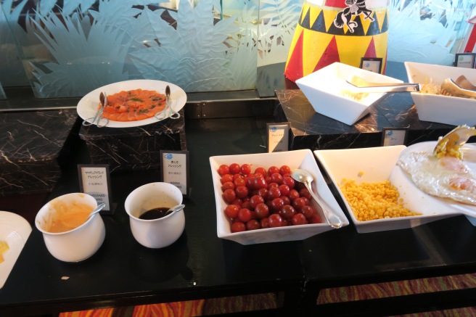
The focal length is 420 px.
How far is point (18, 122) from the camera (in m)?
1.138
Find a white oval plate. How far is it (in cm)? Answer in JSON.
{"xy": [115, 88], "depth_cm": 113.9}
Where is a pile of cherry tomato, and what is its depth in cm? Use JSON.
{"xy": [264, 198], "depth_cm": 86.9}
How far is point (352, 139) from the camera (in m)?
1.077
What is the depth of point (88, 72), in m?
1.259
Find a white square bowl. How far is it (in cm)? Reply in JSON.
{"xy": [382, 173], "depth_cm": 99.4}
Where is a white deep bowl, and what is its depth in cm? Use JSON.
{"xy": [279, 231], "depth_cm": 79.3}
